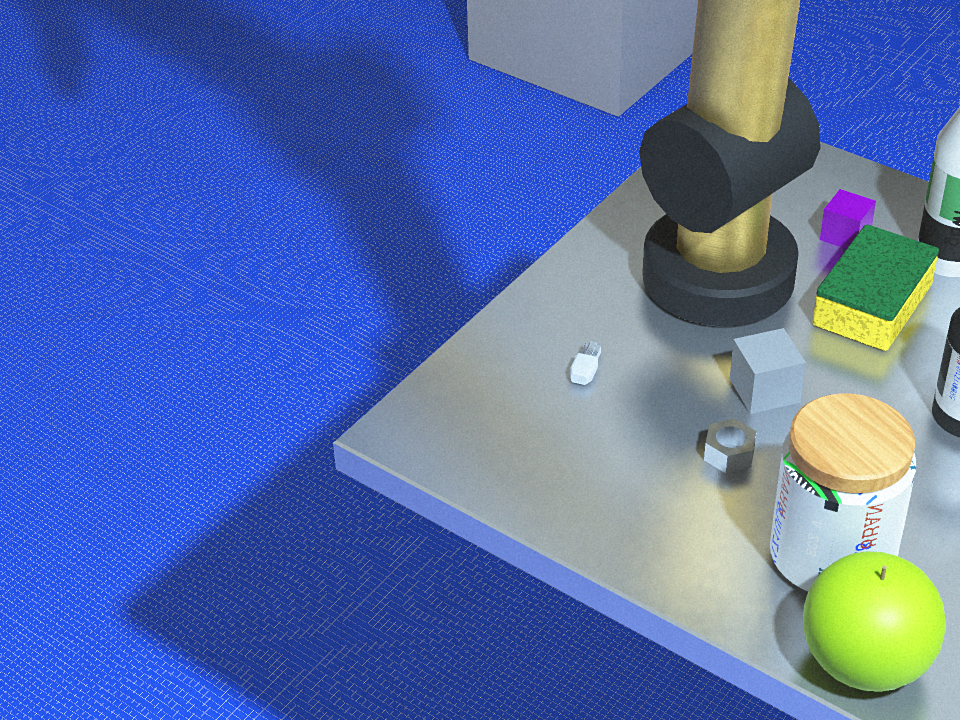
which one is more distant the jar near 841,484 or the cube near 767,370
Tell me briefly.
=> The cube, it's more distant.
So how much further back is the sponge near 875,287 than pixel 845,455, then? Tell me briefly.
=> It's 0.23 m farther away.
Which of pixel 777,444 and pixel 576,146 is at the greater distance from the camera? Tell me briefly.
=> Pixel 576,146, by depth.
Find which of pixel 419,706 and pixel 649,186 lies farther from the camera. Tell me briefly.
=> Looks like pixel 419,706.
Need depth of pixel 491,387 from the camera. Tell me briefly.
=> About 1.23 m from the camera.
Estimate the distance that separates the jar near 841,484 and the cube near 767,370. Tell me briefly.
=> I get 0.18 m.
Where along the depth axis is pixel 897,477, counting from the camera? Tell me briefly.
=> 1.02 m or so.
